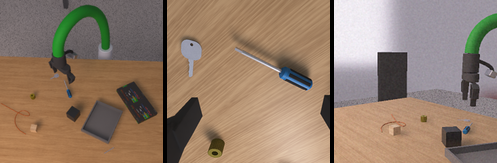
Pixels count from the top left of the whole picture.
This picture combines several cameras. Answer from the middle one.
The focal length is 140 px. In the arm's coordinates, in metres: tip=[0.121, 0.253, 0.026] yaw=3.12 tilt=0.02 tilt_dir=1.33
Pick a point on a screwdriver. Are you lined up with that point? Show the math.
Screwdriver: pixel (283, 73)
Spot straight below the gripper: (260, 65)
Error right in the picture ≈ 0.031 m
Error up in the picture ≈ -0.005 m
Picture right, in the arm's axes = (cos(yaw), sin(yaw)) = (cos(3.12), sin(3.12)) = (-1.000, 0.022)
Picture up, in the arm's axes = (-sin(yaw), cos(yaw)) = (-0.022, -1.000)
Move = error right × picture right + error up × picture up = 0.031 × (-1.000, 0.022) + (-0.005) × (-0.022, -1.000) = (-0.031, 0.006) m
Goal = tip + move = (0.121, 0.253) + (-0.031, 0.006) = (0.090, 0.259) m
Length of the move = √((-0.031)² + 0.006²) = 0.032 m
Lined up (within 0.02 m)? 0.032 ≥ 0.02, so no
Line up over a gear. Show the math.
Gear: pixel (217, 147)
Spot straight below the gripper: (260, 65)
Error right in the picture ≈ -0.083 m
Error up in the picture ≈ -0.153 m
Picture right, in the arm's axes = (cos(yaw), sin(yaw)) = (cos(3.12), sin(3.12)) = (-1.000, 0.022)
Picture up, in the arm's axes = (-sin(yaw), cos(yaw)) = (-0.022, -1.000)
Move = error right × picture right + error up × picture up = -0.083 × (-1.000, 0.022) + (-0.153) × (-0.022, -1.000) = (0.086, 0.151) m
Goal = tip + move = (0.121, 0.253) + (0.086, 0.151) = (0.207, 0.404) m
Length of the move = √(0.086² + 0.151²) = 0.174 m
Already lined up (within 0.02 m)? 0.174 ≥ 0.02, so no
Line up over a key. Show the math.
Key: pixel (191, 52)
Spot straight below the gripper: (260, 65)
Error right in the picture ≈ -0.095 m
Error up in the picture ≈ 0.020 m
Picture right, in the arm's axes = (cos(yaw), sin(yaw)) = (cos(3.12), sin(3.12)) = (-1.000, 0.022)
Picture up, in the arm's axes = (-sin(yaw), cos(yaw)) = (-0.022, -1.000)
Move = error right × picture right + error up × picture up = -0.095 × (-1.000, 0.022) + 0.020 × (-0.022, -1.000) = (0.095, -0.022) m
Goal = tip + move = (0.121, 0.253) + (0.095, -0.022) = (0.216, 0.231) m
Length of the move = √(0.095² + (-0.022)²) = 0.098 m
Already lined up (within 0.02 m)? 0.098 ≥ 0.02, so no
